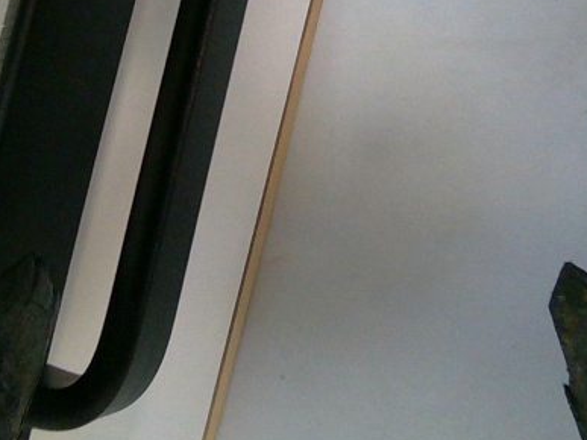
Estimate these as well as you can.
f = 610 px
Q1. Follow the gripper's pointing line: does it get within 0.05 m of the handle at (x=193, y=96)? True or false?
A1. true

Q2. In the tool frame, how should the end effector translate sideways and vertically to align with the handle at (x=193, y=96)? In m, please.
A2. 0.016 left, 0.031 up

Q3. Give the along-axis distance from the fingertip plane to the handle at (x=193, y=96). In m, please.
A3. 0.010

